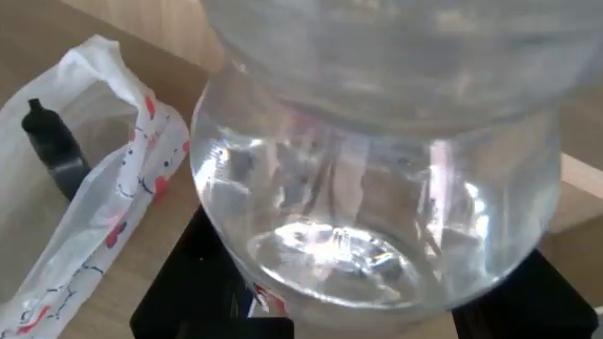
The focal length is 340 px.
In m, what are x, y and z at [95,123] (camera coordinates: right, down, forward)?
(-0.268, -0.060, 0.445)

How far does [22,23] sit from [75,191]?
0.971 feet

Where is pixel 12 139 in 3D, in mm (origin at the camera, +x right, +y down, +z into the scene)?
(-328, -35, 388)

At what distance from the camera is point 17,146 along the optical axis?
0.39 m

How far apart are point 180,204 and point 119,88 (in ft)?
0.50

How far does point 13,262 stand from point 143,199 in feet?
0.48

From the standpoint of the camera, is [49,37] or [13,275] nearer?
[13,275]

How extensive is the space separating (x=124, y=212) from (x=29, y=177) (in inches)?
5.74

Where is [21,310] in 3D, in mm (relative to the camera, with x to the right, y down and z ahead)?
(-245, 124, 299)

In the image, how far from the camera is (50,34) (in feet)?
1.60

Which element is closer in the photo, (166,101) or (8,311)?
(8,311)

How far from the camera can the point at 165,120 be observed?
431mm

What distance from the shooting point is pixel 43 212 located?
1.307 ft

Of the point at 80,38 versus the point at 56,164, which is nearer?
the point at 56,164

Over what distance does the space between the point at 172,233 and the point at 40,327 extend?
0.15 metres

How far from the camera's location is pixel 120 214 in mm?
352

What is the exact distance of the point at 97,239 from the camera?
1.112ft

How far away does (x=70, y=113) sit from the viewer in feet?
1.40

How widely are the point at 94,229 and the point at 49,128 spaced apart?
0.11 meters

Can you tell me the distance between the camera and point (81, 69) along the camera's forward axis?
1.316 feet

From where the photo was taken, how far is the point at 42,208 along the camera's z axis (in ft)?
1.31
